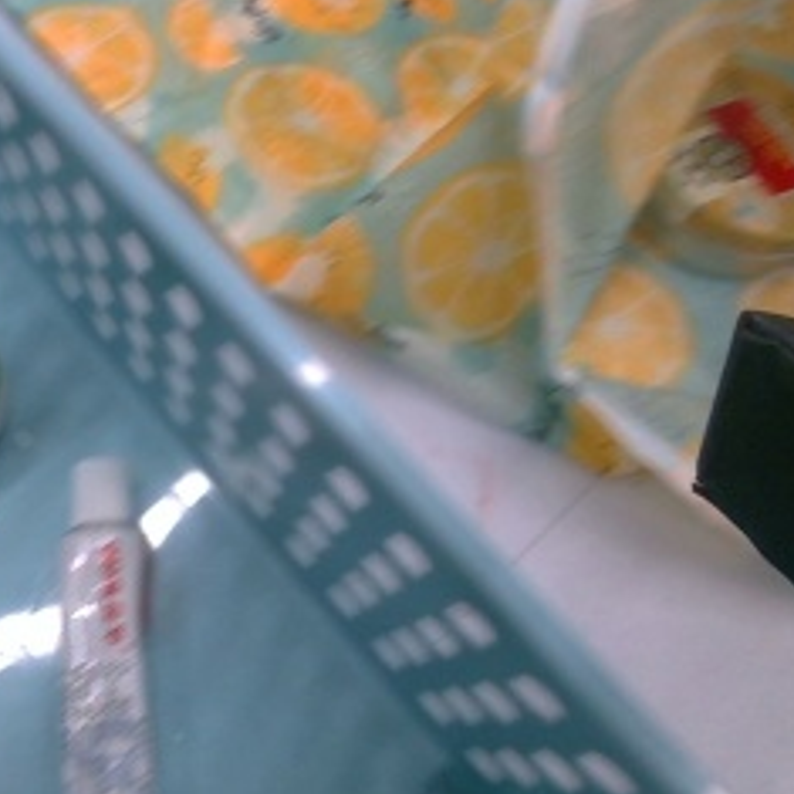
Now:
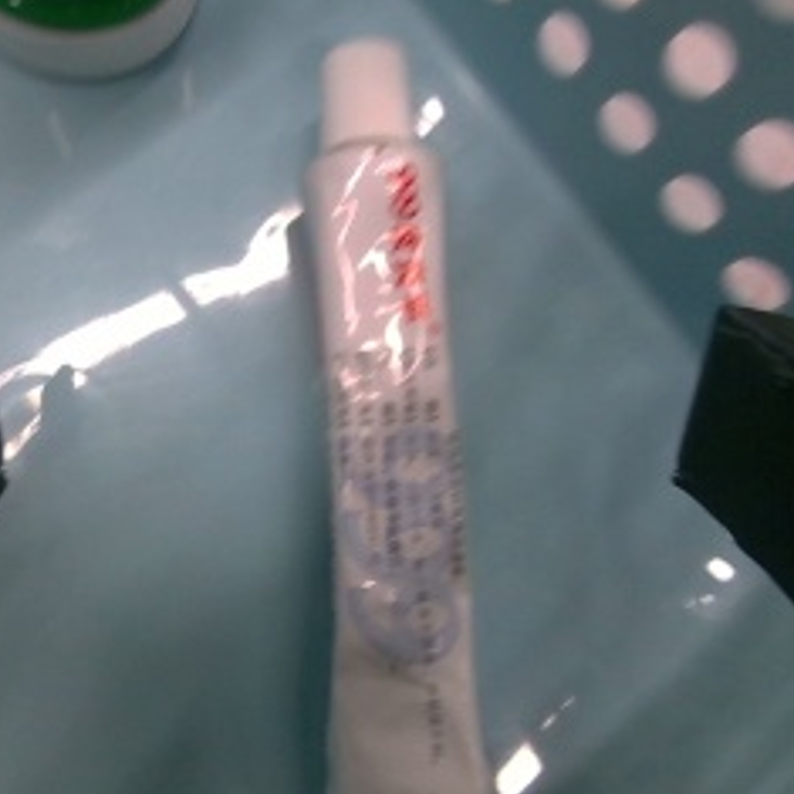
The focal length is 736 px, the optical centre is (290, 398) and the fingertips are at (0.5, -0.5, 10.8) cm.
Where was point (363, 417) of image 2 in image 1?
[78, 713]
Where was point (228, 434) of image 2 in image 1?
[7, 723]
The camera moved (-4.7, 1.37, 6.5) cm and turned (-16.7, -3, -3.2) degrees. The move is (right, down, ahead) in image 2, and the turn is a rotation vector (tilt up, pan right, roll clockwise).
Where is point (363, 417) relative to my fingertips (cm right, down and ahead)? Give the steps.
Same point in image 1: (78, 713)
Lens distortion: small
With the camera's turn undone = (78, 713) rotated by (16.7, 3, 3.2) degrees = (123, 469)
Shift in x = 123 - 363 = -240 px
Pixels from centre = 123 - 290 = -167 px
Depth = (focal length · move right - pixels from centre · move ahead) / shift = (736 · (-4.7) - (-167) · 6.5) / (-240) = (-3459.2 - (-1085.5)) / (-240) = -2373.7 / (-240) = 9.9 cm
Right of the camera = (x - centre x) · depth / focal length = (363 - 290) · 9.9 / 736 = 1.0 cm
Down from the camera = (y - centre y) · depth / focal length = (417 - 398) · 9.9 / 736 = 0.3 cm
Offset = (right, down, depth) - fingertips = (1.0, 0.3, 9.9) - (0.5, -0.5, 10.8) = (0.5, 0.8, -0.9) cm
Between the fingers? yes
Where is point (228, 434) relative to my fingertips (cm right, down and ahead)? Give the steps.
Same point in image 1: (7, 723)
Lens distortion: small
With the camera's turn undone = (7, 723) rotated by (16.7, 3, 3.2) degrees = (59, 473)
Shift in x = 59 - 228 = -169 px
Pixels from centre = 59 - 290 = -231 px
Depth = (focal length · move right - pixels from centre · move ahead) / shift = (736 · (-4.7) - (-231) · 6.5) / (-169) = (-3459.2 - (-1501.5)) / (-169) = -1957.7 / (-169) = 11.6 cm
Right of the camera = (x - centre x) · depth / focal length = (228 - 290) · 11.6 / 736 = -1.0 cm
Down from the camera = (y - centre y) · depth / focal length = (434 - 398) · 11.6 / 736 = 0.6 cm
Offset = (right, down, depth) - fingertips = (-1.0, 0.6, 11.6) - (0.5, -0.5, 10.8) = (-1.5, 1.1, 0.8) cm
Between the fingers? maybe
